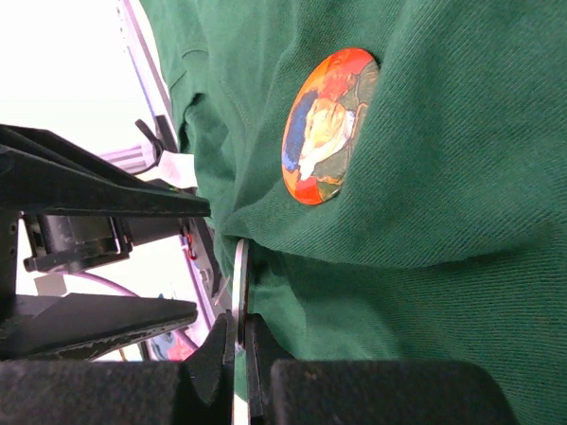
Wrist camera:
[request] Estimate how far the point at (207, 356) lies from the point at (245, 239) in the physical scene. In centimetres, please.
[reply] 6.2
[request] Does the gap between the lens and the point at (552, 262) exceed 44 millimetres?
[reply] Yes
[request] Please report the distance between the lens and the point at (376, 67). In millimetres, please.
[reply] 100
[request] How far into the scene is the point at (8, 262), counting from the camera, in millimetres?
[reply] 161
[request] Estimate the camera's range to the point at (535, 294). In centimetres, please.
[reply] 8.0
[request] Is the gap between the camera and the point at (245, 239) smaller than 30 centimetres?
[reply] Yes
